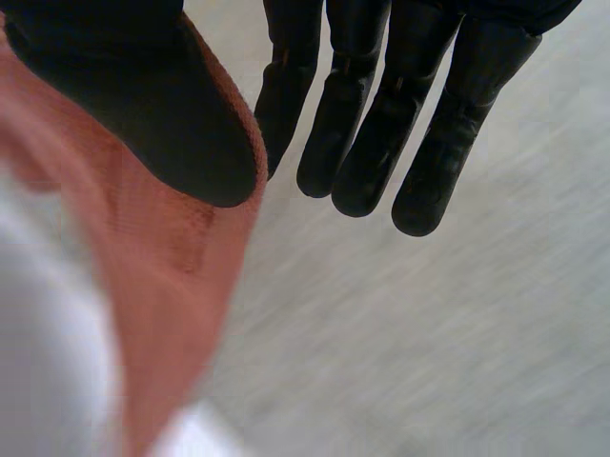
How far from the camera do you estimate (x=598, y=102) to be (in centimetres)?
55.4

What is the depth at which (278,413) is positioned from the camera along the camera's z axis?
21.48 inches

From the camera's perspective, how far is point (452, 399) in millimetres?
505

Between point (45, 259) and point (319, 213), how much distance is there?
0.480 m

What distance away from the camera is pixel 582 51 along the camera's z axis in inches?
22.64

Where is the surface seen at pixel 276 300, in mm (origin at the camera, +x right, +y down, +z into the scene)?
(-38, 117, 585)

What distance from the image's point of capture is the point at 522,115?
0.572 meters

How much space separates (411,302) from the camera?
544 mm

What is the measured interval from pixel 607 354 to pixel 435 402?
22.7 cm

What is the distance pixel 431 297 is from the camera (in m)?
0.540

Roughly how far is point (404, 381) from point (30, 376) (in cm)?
46.4

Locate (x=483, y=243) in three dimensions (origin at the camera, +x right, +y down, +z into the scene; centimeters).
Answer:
(26.4, 2.6, 54.2)

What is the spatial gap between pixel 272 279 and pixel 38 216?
48.8 cm

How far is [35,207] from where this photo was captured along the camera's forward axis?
72.4 centimetres

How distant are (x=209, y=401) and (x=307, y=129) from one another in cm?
46.2

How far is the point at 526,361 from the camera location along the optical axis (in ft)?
1.630

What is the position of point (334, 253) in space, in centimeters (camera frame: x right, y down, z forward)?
(5.0, 4.4, 58.3)

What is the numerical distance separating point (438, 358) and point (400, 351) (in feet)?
0.170
